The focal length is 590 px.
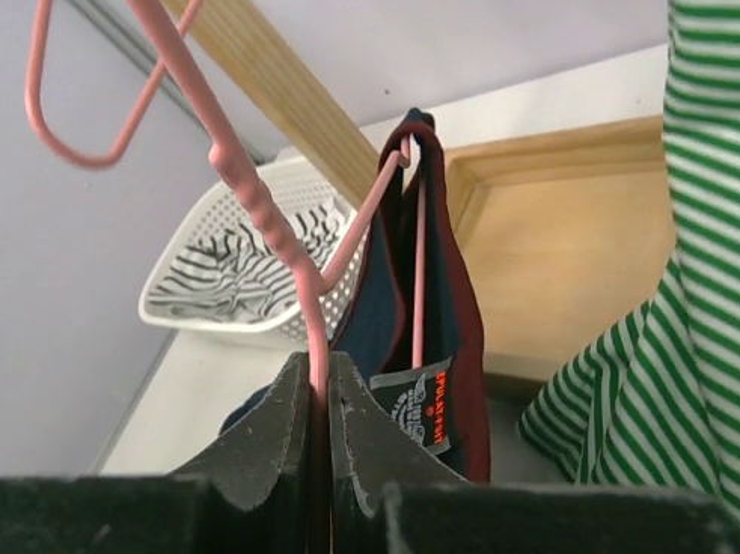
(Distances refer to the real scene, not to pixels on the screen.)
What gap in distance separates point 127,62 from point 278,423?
0.937m

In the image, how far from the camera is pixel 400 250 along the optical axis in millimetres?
262

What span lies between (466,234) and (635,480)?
330 millimetres

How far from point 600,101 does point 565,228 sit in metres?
0.161

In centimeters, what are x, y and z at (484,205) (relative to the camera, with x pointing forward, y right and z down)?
(59.8, 11.4, -7.2)

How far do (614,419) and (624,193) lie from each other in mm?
257

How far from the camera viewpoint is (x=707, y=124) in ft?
0.926

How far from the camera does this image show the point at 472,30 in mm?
662

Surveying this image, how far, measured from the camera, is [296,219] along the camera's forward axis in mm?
780

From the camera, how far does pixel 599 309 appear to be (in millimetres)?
456

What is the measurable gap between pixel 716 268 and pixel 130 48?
866 mm

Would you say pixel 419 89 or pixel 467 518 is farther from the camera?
pixel 419 89

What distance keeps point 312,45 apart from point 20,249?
1.579 ft

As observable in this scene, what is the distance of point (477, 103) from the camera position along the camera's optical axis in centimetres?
72.0

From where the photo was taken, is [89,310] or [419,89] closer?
[419,89]

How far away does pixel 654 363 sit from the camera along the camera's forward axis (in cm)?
30.4

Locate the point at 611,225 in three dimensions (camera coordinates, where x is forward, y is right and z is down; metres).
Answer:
(0.494, 0.197, -0.043)

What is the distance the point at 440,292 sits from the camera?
24.9 centimetres

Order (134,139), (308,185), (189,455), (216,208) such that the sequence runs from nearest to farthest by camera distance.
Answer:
(189,455)
(308,185)
(216,208)
(134,139)

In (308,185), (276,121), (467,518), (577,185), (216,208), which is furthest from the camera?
(216,208)

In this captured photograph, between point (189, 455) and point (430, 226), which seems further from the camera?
point (189, 455)

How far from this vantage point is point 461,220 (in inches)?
23.64

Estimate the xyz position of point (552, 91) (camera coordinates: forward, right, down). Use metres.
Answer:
(0.648, 0.196, -0.201)
